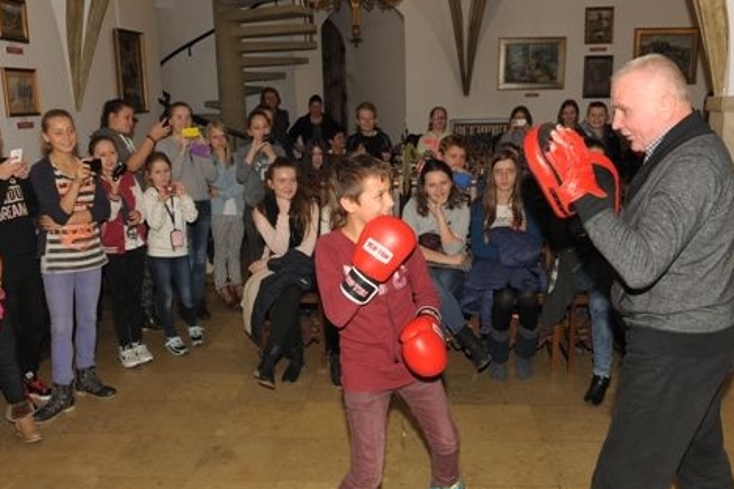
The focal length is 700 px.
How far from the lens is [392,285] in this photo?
104 inches

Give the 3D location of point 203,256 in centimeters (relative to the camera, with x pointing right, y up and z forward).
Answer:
(-144, -11, 609)

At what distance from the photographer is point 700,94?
11.3 m

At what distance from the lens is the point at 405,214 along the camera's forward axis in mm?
4811

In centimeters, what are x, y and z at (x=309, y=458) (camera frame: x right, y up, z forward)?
(-30, -113, 366)

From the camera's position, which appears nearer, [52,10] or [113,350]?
[113,350]

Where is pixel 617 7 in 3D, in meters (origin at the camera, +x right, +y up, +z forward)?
(3.87, 3.67, 10.96)

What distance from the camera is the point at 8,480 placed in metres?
3.46

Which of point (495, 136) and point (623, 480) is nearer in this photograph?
point (623, 480)

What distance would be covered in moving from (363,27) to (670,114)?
37.9 feet

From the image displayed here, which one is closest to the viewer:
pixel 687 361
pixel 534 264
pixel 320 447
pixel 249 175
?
pixel 687 361

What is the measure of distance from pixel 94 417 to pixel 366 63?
10.3 metres

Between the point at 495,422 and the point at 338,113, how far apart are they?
10937 mm

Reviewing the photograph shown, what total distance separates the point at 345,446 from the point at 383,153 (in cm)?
433

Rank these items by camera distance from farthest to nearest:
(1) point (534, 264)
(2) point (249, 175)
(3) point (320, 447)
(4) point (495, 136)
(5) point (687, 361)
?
(4) point (495, 136), (2) point (249, 175), (1) point (534, 264), (3) point (320, 447), (5) point (687, 361)

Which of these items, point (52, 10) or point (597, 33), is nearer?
point (52, 10)

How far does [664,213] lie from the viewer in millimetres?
2009

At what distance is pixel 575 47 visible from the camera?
11.1 m

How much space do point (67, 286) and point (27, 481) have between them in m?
1.15

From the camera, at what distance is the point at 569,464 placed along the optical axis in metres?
3.57

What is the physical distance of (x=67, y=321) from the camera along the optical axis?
417 cm

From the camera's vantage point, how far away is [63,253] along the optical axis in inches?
159

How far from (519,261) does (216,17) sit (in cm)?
654
